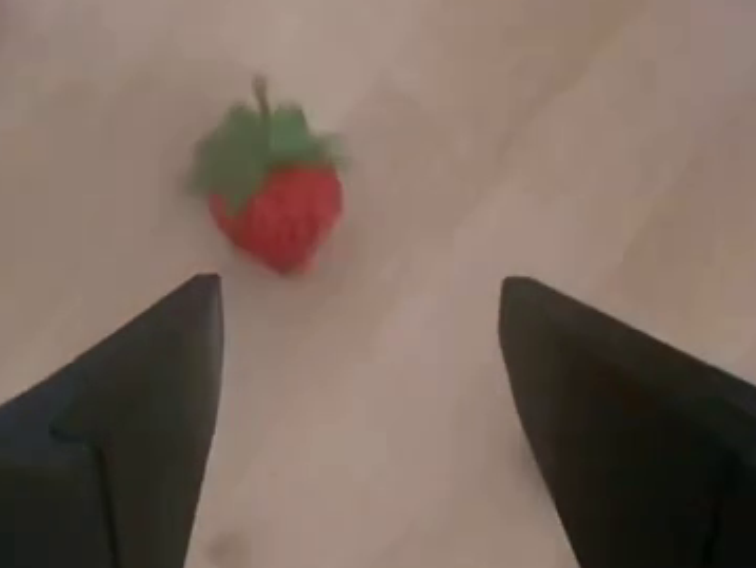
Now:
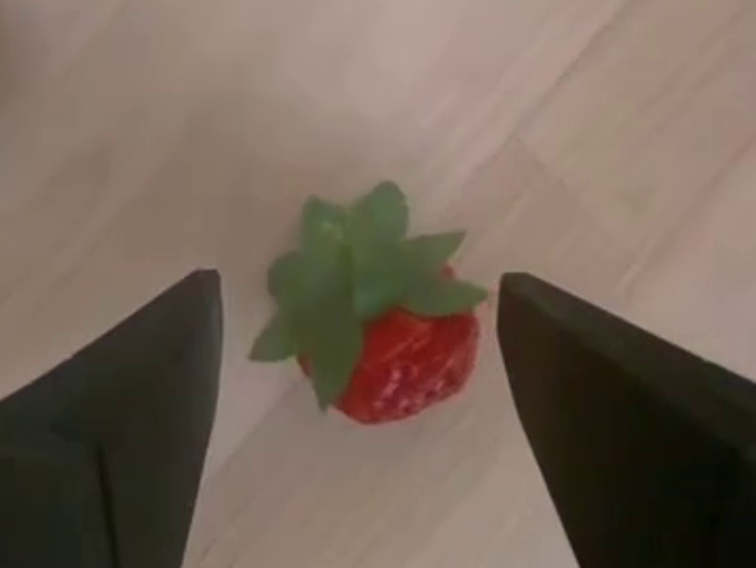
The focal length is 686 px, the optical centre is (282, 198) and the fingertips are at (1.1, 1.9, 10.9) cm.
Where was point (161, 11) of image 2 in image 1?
out of view
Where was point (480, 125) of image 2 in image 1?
[357, 66]
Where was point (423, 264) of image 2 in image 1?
[315, 153]
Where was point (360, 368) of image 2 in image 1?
[251, 201]
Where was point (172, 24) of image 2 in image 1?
out of view
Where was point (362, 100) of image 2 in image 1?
[268, 45]
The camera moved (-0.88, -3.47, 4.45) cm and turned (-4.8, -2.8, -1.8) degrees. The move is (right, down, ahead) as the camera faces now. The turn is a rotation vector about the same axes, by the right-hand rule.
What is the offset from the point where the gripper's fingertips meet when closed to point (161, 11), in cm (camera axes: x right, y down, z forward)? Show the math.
Same point in image 1: out of view, so can't triangulate
Estimated depth: about 11.9 cm
Right of the camera = (x - centre x) * depth / focal length = (161 - 282) * 11.9 / 686 = -2.1 cm
Down from the camera = (y - centre y) * depth / focal length = (11 - 198) * 11.9 / 686 = -3.2 cm
From the fingertips = (right, down, depth) - fingertips = (-2.1, -3.2, 11.9) - (1.1, 1.9, 10.9) = (-3.2, -5.1, 1.0) cm
Between the fingers? no
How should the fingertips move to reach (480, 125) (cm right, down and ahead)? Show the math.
Same point in image 1: (357, 66)
Lens distortion: small
With the camera's turn undone = (357, 66) rotated by (4.8, 2.8, 1.8) degrees = (398, 7)
Parallax in y = 7 - 125 = -118 px
Pixels from centre = 7 - 198 = -191 px
Depth = (focal length * move down - pixels from centre * move ahead) / parallax = (686 * (-3.47) - (-191) * 4.45) / (-118) = (-2380.42 - (-849.95)) / (-118) = -1530.47 / (-118) = 13.0 cm
Right of the camera = (x - centre x) * depth / focal length = (480 - 282) * 13.0 / 686 = 3.8 cm
Down from the camera = (y - centre y) * depth / focal length = (125 - 198) * 13.0 / 686 = -1.4 cm
From the fingertips = (right, down, depth) - fingertips = (3.8, -1.4, 13.0) - (1.1, 1.9, 10.9) = (2.7, -3.3, 2.1) cm
Between the fingers? no
